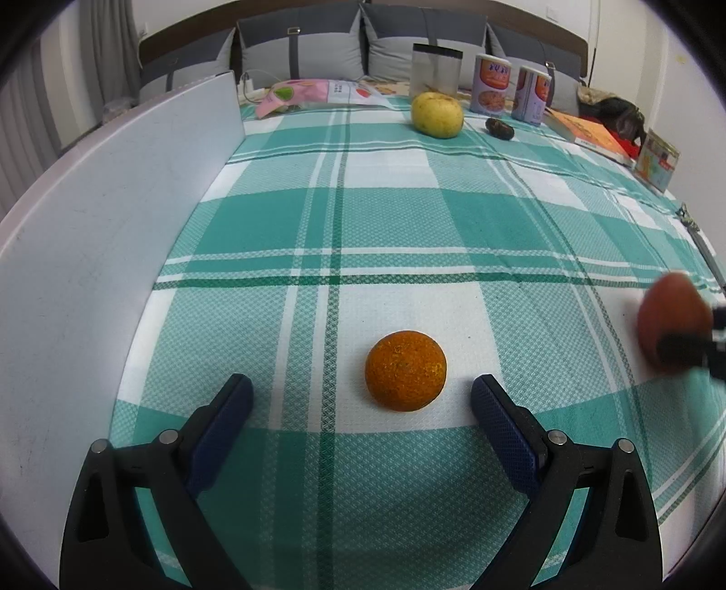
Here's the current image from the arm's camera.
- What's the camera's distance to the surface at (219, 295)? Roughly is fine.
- approximately 146 mm
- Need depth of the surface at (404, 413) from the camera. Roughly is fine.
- approximately 107 mm
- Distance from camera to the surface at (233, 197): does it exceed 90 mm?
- yes
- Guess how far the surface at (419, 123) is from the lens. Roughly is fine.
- approximately 280 mm
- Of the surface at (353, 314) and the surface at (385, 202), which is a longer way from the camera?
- the surface at (385, 202)
